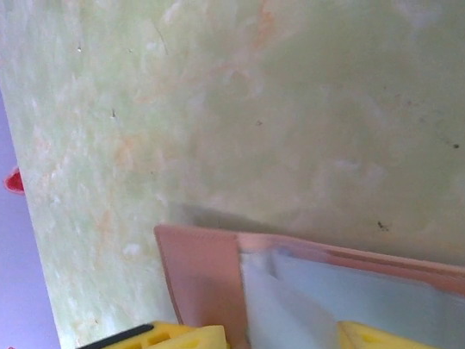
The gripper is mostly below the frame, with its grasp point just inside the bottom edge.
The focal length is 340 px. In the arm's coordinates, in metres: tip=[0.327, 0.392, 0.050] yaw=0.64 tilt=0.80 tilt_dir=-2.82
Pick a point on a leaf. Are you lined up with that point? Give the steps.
Leaf: pixel (288, 345)
Where the gripper would land if lowered straight down: (342, 299)
Gap right in the image ≈ -0.025 m
Gap up in the image ≈ -0.029 m
Image right, in the arm's axes = (cos(yaw), sin(yaw)) = (cos(0.64), sin(0.64)) = (0.802, 0.597)
Image up, in the arm's axes = (-sin(yaw), cos(yaw)) = (-0.597, 0.802)
Move = gap right * image right + gap up * image up = -0.025 * (0.802, 0.597) + (-0.029) * (-0.597, 0.802) = (-0.003, -0.038) m
New position = tip + move = (0.327, 0.392) + (-0.003, -0.038) = (0.324, 0.354) m
Distance to move = sqrt((-0.003)^2 + (-0.038)^2) = 0.038 m
Lined up (within 0.02 m)? 0.038 >= 0.02, so no
